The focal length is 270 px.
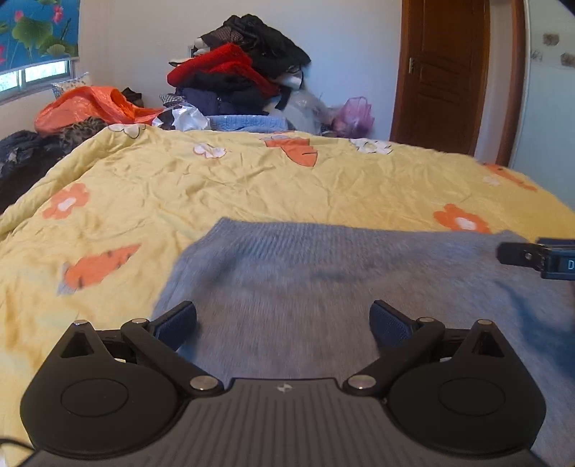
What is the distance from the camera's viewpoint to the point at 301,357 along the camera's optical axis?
0.485 feet

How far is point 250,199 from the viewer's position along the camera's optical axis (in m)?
0.32

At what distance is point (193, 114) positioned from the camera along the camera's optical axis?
2.155ft

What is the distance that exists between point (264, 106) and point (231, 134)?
1.18 meters

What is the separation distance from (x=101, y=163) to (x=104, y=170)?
0.104 feet

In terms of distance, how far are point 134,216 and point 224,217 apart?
0.11 metres

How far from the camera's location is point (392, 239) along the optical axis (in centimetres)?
25.7

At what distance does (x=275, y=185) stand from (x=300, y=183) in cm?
3.7

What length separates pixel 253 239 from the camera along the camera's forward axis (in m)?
0.24

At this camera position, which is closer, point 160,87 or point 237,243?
point 237,243

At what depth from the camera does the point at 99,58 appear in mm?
1595

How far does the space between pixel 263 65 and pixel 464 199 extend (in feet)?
5.04

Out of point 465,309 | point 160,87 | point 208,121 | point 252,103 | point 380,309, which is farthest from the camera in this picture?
point 160,87

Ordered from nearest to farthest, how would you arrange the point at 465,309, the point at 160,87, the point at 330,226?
the point at 465,309
the point at 330,226
the point at 160,87

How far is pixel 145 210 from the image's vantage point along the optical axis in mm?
287

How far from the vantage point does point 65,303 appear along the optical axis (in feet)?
0.53

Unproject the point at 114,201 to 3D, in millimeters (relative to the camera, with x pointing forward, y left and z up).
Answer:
(305, 225, 50)

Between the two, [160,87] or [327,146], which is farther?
[160,87]

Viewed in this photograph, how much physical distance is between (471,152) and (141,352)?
2754 millimetres

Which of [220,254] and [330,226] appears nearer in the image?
[220,254]

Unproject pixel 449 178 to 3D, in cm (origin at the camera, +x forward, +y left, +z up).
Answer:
(42.4, -31.3, 11.2)

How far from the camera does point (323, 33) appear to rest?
1639mm

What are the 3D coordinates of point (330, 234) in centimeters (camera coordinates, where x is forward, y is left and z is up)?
(25.9, -4.7, 0.5)
